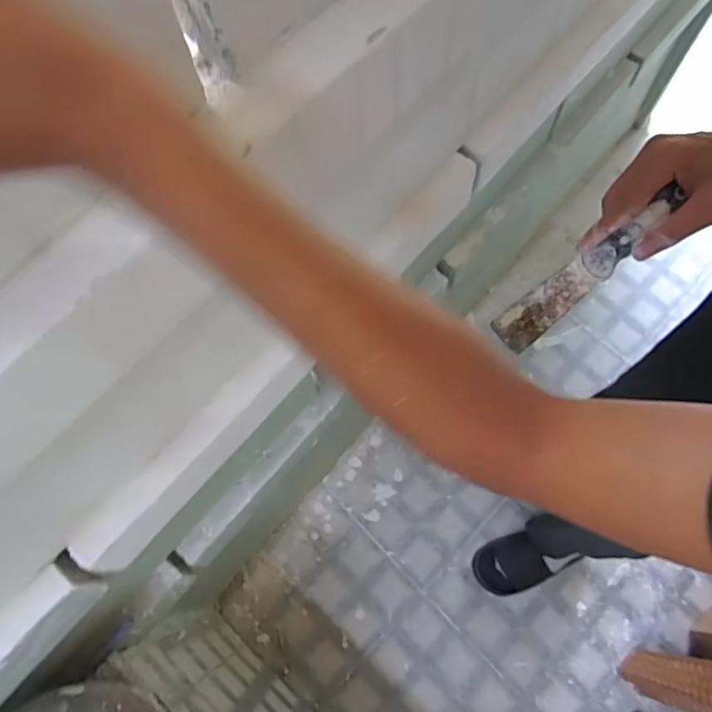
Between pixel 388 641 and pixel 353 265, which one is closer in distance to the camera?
pixel 353 265

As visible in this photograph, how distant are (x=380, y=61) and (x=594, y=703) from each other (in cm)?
129.2

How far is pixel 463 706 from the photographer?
3.721 ft

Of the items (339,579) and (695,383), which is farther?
(339,579)

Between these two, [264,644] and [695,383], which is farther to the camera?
[264,644]

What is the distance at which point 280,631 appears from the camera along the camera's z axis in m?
1.197

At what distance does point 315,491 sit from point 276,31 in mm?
1125

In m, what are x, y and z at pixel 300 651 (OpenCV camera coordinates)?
(-0.122, 0.653, 1.178)

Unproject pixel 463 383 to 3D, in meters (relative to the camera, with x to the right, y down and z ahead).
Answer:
(0.050, 0.013, 0.249)

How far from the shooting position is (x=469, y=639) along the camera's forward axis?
117.2 centimetres

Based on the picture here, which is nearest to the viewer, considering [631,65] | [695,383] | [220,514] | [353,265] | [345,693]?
[353,265]

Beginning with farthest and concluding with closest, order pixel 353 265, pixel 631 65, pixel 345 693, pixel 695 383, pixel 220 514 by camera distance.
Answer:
pixel 345 693 → pixel 631 65 → pixel 220 514 → pixel 695 383 → pixel 353 265

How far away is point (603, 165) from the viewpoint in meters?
1.607

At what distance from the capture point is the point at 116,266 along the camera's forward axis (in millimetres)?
284

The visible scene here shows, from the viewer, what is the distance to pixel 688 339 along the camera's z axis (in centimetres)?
71.0

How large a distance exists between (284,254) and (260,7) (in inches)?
7.96

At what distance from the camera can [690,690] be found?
0.909 metres

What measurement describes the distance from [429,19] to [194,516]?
688 millimetres

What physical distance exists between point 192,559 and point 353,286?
0.676 meters

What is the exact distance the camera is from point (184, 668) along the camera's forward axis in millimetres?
855

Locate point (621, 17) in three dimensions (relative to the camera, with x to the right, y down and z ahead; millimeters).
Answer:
(353, -451, 708)

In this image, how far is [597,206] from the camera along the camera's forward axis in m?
1.658

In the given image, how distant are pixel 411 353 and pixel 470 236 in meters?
0.741
